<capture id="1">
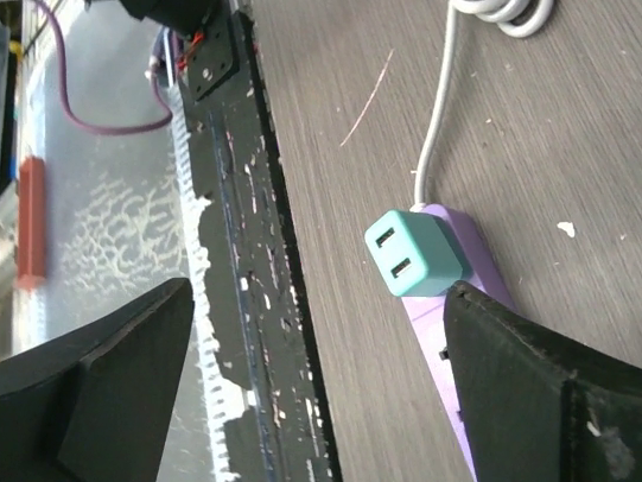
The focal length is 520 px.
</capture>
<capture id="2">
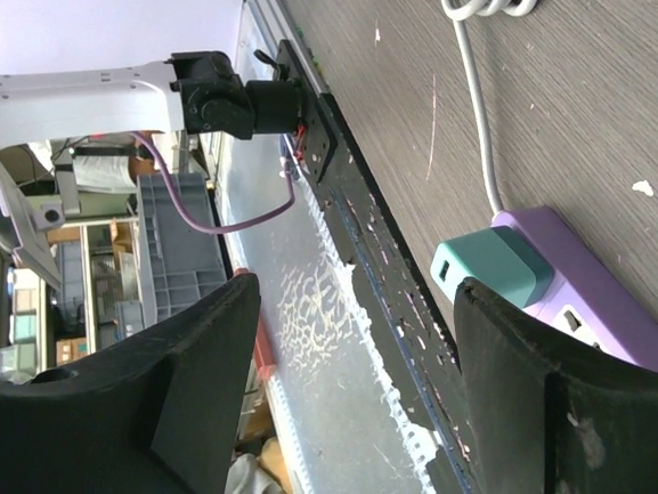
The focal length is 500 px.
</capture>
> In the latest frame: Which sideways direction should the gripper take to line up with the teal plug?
right
